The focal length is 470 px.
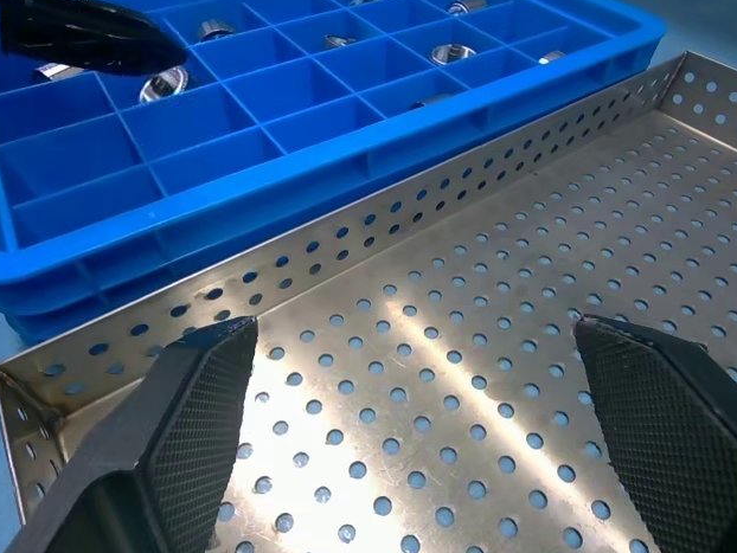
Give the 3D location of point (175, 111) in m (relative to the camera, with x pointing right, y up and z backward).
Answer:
(-0.112, 0.096, -0.268)

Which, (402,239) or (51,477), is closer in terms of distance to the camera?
(51,477)

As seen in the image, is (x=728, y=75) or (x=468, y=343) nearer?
(x=468, y=343)

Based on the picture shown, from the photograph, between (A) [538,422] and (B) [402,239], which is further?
(B) [402,239]

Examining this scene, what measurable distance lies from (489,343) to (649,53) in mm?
246

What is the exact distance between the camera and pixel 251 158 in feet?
0.844

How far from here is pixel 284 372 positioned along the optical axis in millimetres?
204

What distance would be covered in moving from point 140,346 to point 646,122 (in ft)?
1.173

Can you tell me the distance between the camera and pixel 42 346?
0.161 m

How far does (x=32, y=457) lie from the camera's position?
0.516 ft

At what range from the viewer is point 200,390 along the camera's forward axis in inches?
2.76

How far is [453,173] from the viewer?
24.2 cm

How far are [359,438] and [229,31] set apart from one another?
29.5 centimetres

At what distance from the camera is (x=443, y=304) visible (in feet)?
0.757

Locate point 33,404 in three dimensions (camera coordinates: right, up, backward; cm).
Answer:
(-12.7, -4.9, -17.3)

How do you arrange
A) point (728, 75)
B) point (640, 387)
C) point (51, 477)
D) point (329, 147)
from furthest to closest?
point (728, 75), point (329, 147), point (51, 477), point (640, 387)

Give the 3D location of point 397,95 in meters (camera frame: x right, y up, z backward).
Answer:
(0.017, 0.111, -0.287)

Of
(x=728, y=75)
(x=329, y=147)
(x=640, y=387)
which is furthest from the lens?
(x=728, y=75)

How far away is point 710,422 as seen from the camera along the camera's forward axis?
0.209ft

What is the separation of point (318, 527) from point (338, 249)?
0.119 m

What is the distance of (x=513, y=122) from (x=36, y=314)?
0.253m

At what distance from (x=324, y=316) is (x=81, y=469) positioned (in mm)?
168

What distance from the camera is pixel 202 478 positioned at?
0.069 m
